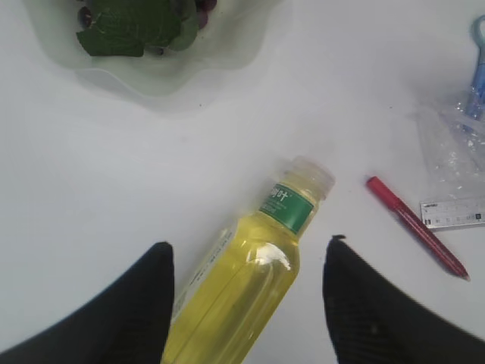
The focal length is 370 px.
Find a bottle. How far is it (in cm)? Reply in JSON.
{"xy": [235, 291], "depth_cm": 27.6}
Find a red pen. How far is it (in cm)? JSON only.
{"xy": [410, 220], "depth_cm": 34.7}
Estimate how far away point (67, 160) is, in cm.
31.8
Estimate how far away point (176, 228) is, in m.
0.326
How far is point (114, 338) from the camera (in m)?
0.070
